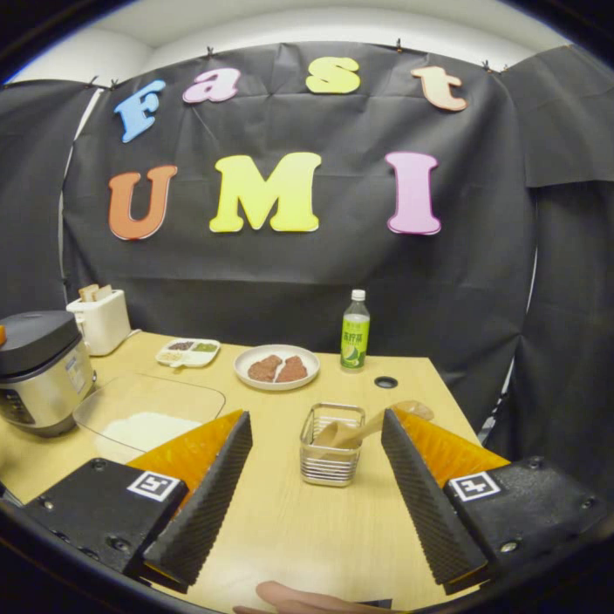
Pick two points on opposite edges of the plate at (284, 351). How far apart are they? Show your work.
Actual span ≈ 20.5 cm
Edge pixels: (234, 367), (319, 367)
Span in pixels = 319 - 234 = 85 px
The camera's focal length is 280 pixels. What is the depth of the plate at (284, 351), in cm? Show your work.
Depth = focal length · actual span / span in pixels = 280 · 20.5 / 85 = 67.5 cm
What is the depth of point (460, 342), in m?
0.853
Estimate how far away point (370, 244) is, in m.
0.819
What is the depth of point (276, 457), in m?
0.360
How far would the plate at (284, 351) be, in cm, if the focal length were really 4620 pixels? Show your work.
Depth = focal length · actual span / span in pixels = 4620 · 20.5 / 85 = 1114.2 cm
